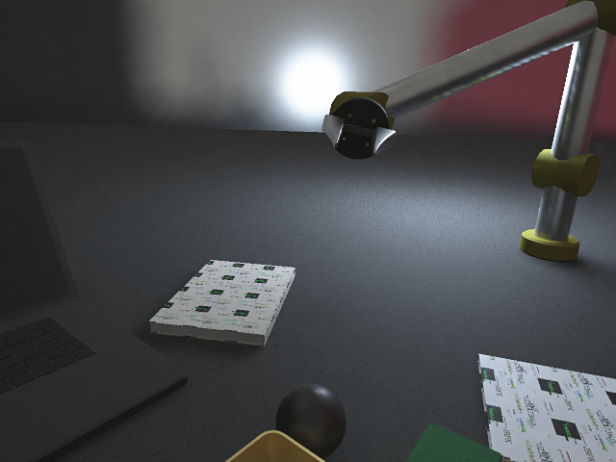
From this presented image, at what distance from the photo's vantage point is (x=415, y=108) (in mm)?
719

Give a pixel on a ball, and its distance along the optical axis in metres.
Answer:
(313, 419), 0.321 metres

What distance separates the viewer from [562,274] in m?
0.740

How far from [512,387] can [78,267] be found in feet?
2.098

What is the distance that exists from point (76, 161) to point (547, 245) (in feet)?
5.334

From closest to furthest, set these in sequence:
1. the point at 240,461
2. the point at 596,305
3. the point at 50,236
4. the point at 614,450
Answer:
the point at 240,461 < the point at 614,450 < the point at 50,236 < the point at 596,305

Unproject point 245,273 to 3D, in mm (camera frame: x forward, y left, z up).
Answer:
(656, 95, -65)

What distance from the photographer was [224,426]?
37.5cm

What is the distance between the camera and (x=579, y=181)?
749mm

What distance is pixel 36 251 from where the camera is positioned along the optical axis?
1.773 ft

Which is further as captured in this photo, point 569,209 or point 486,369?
point 569,209

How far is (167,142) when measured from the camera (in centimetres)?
235.1

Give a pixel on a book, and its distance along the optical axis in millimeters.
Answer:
(227, 303), 561 millimeters

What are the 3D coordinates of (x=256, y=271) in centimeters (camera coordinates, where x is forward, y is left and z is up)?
(66.4, 7.9, -6.3)

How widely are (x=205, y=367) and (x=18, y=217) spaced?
30.9cm

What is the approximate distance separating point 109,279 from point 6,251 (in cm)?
15.7

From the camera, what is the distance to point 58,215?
96.7 centimetres

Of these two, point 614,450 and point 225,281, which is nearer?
point 614,450

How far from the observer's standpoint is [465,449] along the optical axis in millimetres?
327
